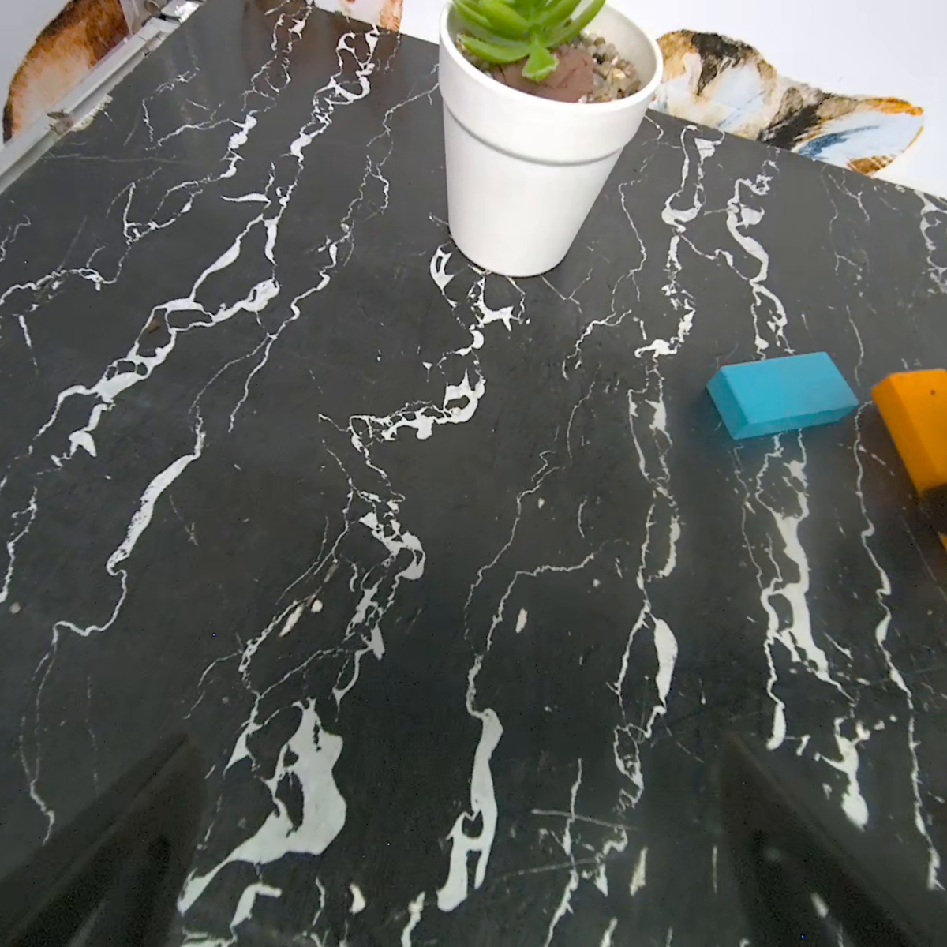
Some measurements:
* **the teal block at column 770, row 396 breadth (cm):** 3.3
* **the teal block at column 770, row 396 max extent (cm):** 6.3
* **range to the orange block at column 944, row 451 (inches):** 8.5
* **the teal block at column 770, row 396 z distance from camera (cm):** 23.9
